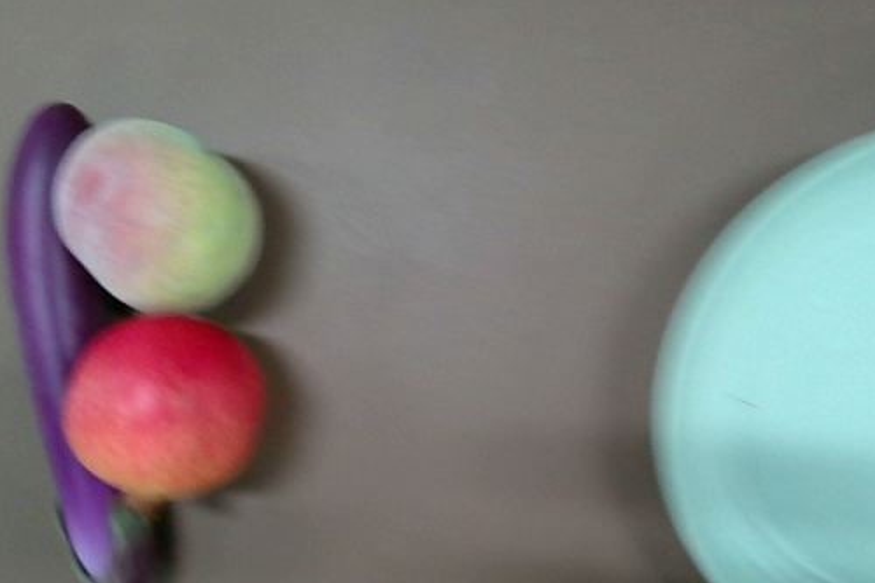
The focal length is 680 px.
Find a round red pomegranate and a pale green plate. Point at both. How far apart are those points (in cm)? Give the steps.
Round red pomegranate: at (168, 394), depth ≈ 25.8 cm
Pale green plate: at (837, 394), depth ≈ 27.8 cm
Offset in the image plane ≈ 26.7 cm
Depth offset = 27.8 − 25.8 = 2.0 cm
Total distance = √(offset in the image plane² + depth offset²) = √(26.7² + 2.0²) = 26.8 cm
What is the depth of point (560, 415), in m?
0.30
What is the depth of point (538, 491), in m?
0.31
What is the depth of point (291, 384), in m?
0.32
